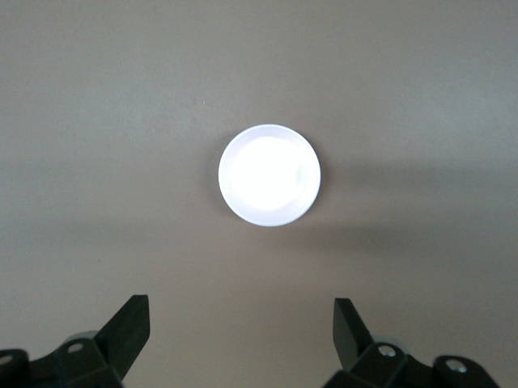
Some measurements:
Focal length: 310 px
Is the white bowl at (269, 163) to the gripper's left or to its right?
right

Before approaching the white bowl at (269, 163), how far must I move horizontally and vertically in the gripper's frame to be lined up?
2.0 cm to the right, 8.4 cm up

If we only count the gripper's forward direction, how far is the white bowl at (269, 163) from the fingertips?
25.1 cm

